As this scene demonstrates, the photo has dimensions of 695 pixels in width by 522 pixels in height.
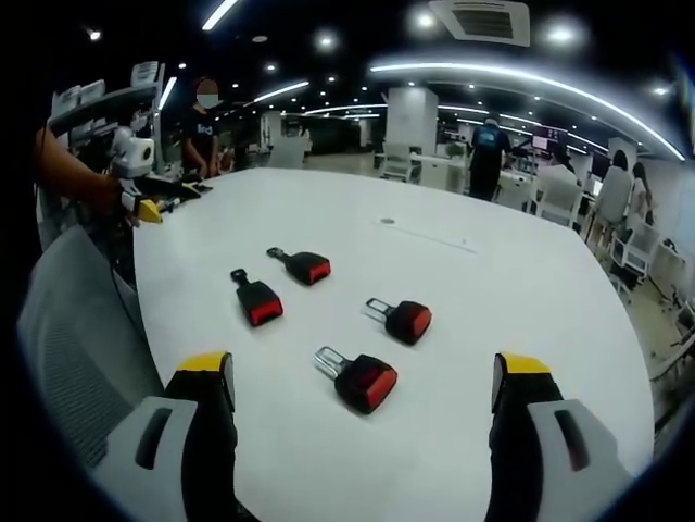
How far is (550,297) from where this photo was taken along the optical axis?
32.4cm

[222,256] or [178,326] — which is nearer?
[178,326]

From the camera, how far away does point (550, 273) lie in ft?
1.305

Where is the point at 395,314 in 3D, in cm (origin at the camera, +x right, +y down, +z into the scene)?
(5.0, 7.1, 27.8)

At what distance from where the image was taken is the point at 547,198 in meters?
1.867

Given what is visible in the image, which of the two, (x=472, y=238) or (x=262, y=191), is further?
(x=262, y=191)

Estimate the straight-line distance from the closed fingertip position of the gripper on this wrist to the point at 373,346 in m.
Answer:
0.147

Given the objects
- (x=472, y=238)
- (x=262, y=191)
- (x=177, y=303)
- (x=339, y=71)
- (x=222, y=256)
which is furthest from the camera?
(x=339, y=71)

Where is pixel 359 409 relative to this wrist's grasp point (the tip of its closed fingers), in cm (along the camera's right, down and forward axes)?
(0.0, 8.4, 6.1)

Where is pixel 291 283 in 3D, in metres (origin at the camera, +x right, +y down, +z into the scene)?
(-0.108, 0.043, 0.376)

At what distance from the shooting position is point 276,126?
5.701 m

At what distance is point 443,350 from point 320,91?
7112mm

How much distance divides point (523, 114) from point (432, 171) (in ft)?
12.338

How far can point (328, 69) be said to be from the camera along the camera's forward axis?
4.163 m

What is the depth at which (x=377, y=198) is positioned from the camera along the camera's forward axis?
866mm

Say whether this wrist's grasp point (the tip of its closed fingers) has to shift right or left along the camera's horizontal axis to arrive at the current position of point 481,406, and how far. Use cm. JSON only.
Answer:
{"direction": "right", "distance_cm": 12.9}

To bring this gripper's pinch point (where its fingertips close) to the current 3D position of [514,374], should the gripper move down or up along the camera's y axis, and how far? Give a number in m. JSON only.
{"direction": "up", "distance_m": 0.025}

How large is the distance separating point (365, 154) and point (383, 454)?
20.558ft

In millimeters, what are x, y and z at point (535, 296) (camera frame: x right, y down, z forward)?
(341, 74, 333)

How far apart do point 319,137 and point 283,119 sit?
1295mm

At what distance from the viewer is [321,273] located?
14.83 inches

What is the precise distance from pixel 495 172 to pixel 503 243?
2645 mm

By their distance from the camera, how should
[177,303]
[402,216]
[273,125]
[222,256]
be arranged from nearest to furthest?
[177,303] < [222,256] < [402,216] < [273,125]

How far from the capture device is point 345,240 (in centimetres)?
52.3

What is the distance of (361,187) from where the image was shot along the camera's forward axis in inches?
41.09

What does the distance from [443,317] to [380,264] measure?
166 millimetres

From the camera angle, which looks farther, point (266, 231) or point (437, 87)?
point (437, 87)
